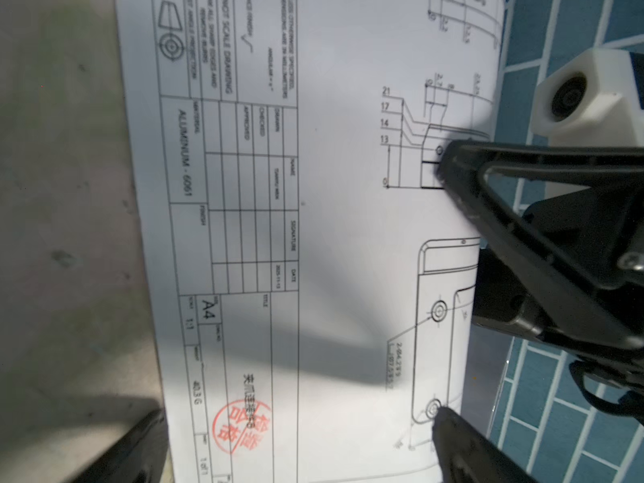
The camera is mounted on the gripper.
Where in the image do you see the red stamp, and how far from the camera (in cm)? Not visible? Then just say 'N/A'.
Answer:
column 242, row 427, 9.4 centimeters
How far into the scene is the spot at pixel column 123, row 25, counting from the camera?
Answer:
6.8 centimeters.
Give me the direct distance from the spot at pixel column 493, row 151 to the spot at pixel column 195, row 184.
Answer:
9.9 centimeters.
